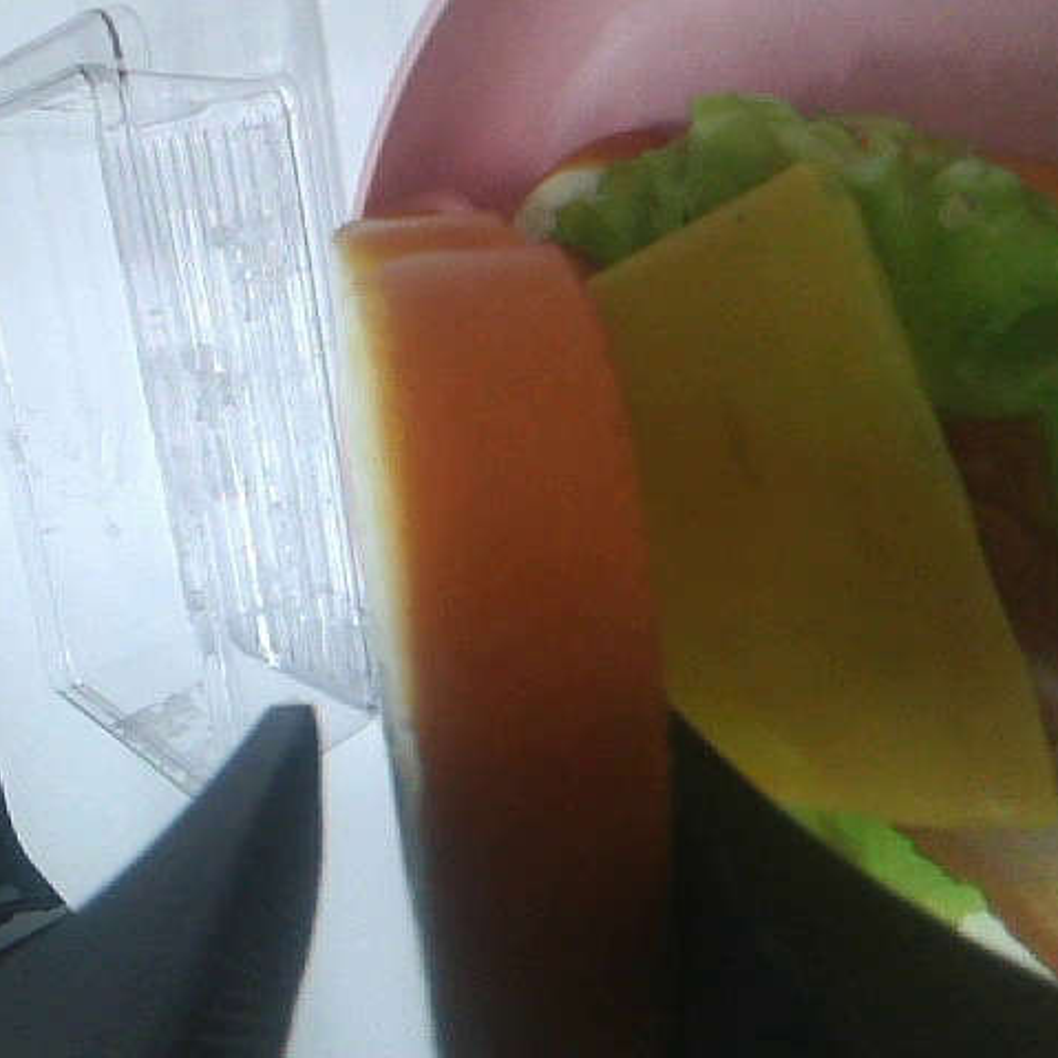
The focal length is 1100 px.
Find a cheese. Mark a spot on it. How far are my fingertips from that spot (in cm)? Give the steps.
Where the fingertips would meet: pixel (438, 773), depth ≈ 12.0 cm
Cheese: pixel (842, 654), depth ≈ 14.0 cm
Forward = object depth - fingertip depth = 14.0 - 12.0 = 2.0 cm
Right of the fingertips ≈ 5.1 cm
Down from the fingertips ≈ -1.0 cm
Straight-line distance = √(forward² + right² + down²) = √(2.0² + 5.1² + (-1.0)²) = 5.6 cm
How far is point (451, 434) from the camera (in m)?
0.08
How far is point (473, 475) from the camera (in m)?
0.08
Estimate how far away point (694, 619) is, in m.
0.16
